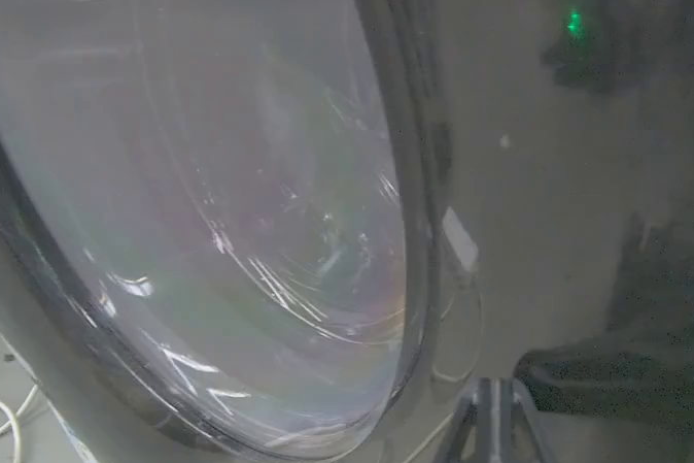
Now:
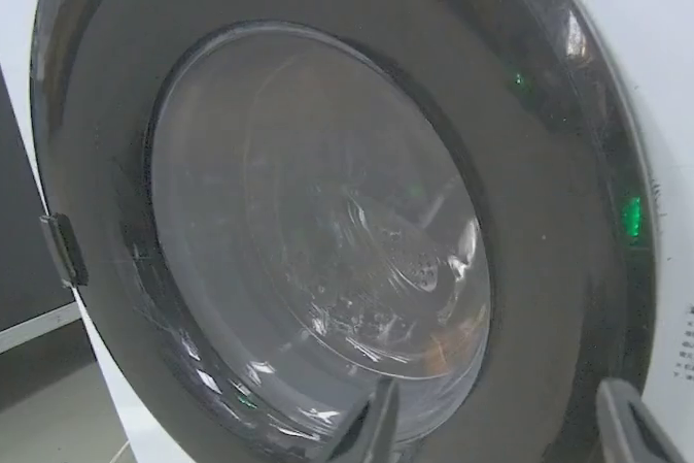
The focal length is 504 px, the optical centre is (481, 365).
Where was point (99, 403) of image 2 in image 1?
hidden
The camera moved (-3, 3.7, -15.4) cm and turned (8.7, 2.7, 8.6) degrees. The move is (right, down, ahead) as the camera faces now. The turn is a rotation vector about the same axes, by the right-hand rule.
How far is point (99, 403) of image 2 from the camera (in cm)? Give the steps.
In image 1: hidden, so can't triangulate
Estimated depth ≈ 106.1 cm
